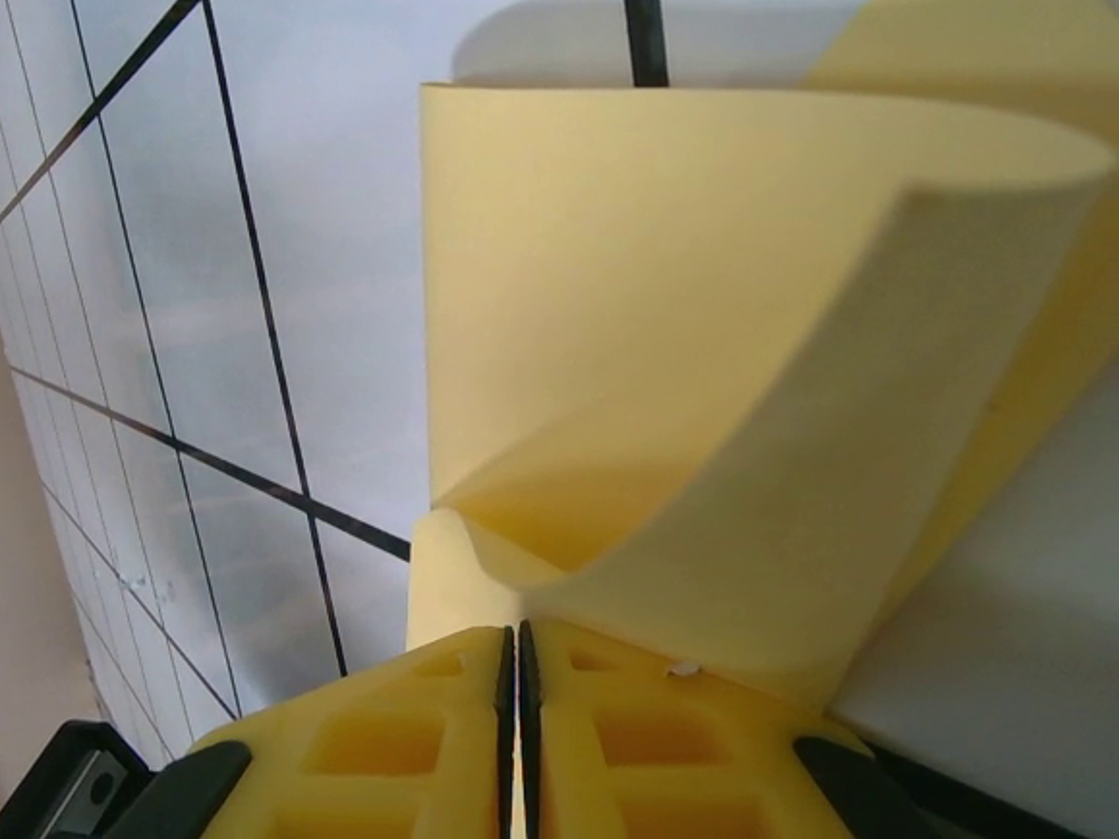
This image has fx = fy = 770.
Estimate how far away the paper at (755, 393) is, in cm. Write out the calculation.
Real size ≈ 5.1 cm
Edges: (741, 680), (770, 91)
Apparent size = sqrt((770 - 741)^2 + (680 - 91)^2) = 590 px
Distance from the camera = focal length * real size / apparent size = 770 * 5.1 / 590 = 6.7 cm
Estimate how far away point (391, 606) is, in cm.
13.6
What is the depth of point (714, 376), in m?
0.065
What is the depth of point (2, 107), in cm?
34.5
